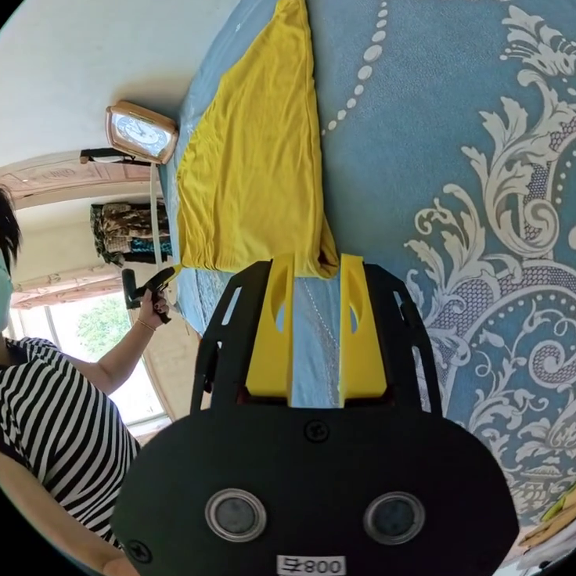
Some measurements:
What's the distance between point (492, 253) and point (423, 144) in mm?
96 mm
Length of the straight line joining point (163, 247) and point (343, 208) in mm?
2882 mm
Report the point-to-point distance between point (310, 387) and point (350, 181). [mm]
283 mm
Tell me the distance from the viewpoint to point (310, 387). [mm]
313 mm
